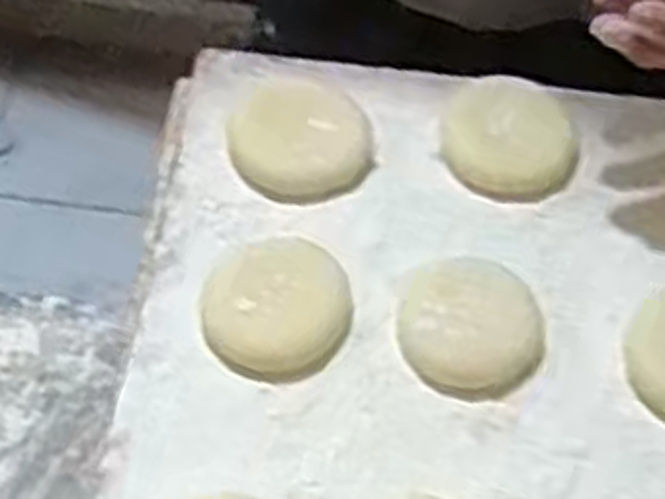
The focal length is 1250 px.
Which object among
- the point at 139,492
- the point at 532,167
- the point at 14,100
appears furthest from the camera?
the point at 14,100

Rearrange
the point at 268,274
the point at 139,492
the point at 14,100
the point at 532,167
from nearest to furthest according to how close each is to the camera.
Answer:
the point at 139,492
the point at 268,274
the point at 532,167
the point at 14,100

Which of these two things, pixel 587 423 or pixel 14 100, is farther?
pixel 14 100

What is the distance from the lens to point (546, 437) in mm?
528

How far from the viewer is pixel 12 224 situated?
164.8cm

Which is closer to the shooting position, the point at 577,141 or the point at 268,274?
the point at 268,274

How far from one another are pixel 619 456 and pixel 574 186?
0.462 feet

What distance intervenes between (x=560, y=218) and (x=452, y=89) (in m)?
0.09

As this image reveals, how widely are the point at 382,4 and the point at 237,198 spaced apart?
0.27m

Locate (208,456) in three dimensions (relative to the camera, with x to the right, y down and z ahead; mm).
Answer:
(-51, 84, 508)

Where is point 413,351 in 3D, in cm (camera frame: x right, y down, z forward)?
(3.5, 4.4, 54.6)

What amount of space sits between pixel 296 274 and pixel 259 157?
76 mm

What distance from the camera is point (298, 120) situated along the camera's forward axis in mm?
605

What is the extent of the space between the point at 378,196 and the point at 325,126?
0.04m

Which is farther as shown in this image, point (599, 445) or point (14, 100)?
point (14, 100)

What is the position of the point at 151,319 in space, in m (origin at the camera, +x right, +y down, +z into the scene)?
(-0.079, 0.031, 0.546)

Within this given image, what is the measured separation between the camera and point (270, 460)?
510 mm

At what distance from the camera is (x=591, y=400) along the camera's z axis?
53.9cm

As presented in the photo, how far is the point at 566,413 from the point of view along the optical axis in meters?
0.54

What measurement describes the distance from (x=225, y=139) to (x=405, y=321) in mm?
130

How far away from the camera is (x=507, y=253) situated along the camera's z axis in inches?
22.85

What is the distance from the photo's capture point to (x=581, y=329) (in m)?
0.56

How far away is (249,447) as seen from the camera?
513 mm
